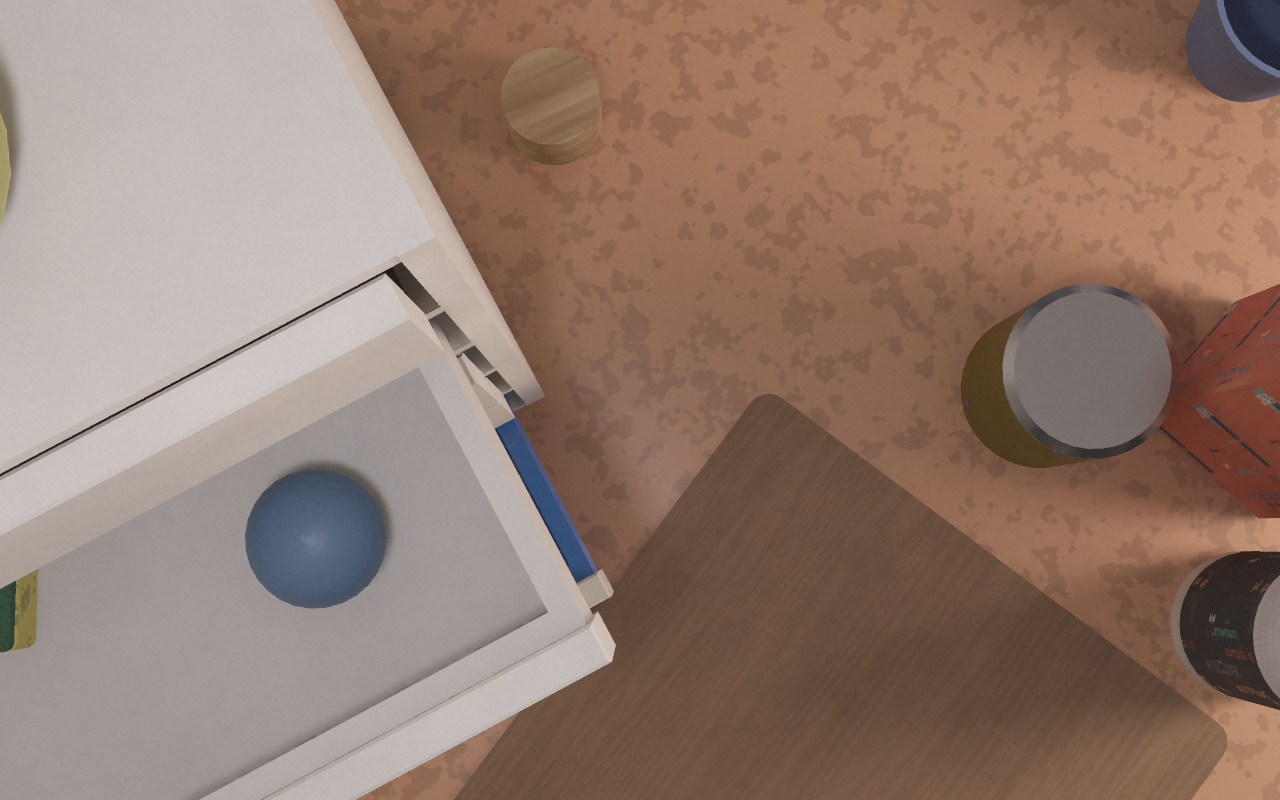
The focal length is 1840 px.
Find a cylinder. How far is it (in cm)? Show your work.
Pixel: (552, 106)
Edges: (540, 49), (563, 163)
Size in the image = √((563 − 540)² + (163 − 49)²) = 116 px
Real size ≈ 5.5 cm
Depth = focal length × real size ÷ size in the image = 1840 × 5.5 ÷ 116 = 87.2 cm
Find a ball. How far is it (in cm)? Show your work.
Pixel: (315, 538)
Edges: (265, 588), (365, 489)
Size in the image = √((365 − 265)² + (588 − 489)²) = 141 px
Real size ≈ 4.2 cm
Depth = focal length × real size ÷ size in the image = 1840 × 4.2 ÷ 141 = 54.8 cm
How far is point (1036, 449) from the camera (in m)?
0.792
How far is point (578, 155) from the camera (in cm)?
88.0
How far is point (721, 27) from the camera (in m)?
0.892
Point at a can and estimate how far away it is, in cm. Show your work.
Pixel: (1070, 378)
Edges: (1053, 291), (1084, 461)
Size in the image = √((1084 − 1053)² + (461 − 291)²) = 173 px
Real size ≈ 7.2 cm
Depth = focal length × real size ÷ size in the image = 1840 × 7.2 ÷ 173 = 76.6 cm
